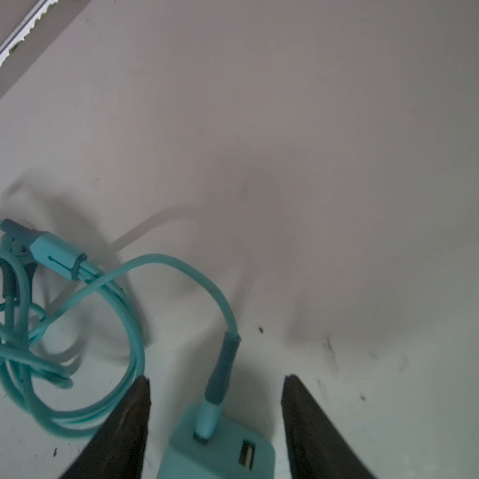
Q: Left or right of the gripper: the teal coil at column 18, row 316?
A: Left
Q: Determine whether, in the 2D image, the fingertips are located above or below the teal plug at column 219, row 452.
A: Above
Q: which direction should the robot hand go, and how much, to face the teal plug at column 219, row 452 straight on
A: 0.1 inches right, 0.9 inches down
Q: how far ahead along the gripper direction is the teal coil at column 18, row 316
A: 1.1 inches
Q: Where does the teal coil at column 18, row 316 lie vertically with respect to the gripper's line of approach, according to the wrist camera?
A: 0.2 inches up
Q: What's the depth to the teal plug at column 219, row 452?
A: 3.9 inches
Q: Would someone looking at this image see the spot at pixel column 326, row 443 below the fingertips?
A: Yes
